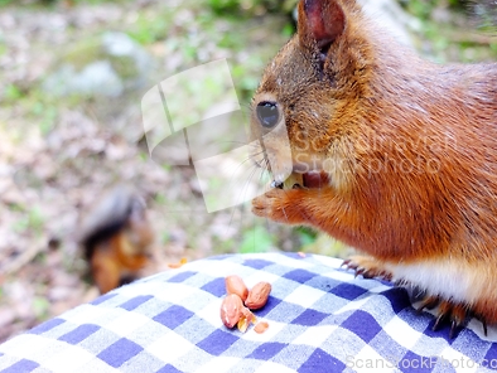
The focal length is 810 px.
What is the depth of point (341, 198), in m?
0.69
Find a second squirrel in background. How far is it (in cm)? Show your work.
Pixel: (116, 238)
Endpoints: (109, 290), (125, 188)
Apparent size = sqrt((125 - 109)^2 + (290 - 188)^2) = 103 px
Real size ≈ 15.0 cm
Depth = focal length * real size / apparent size = 810 * 15.0 / 103 = 118.0 cm
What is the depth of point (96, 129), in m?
1.47
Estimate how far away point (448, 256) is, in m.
0.67
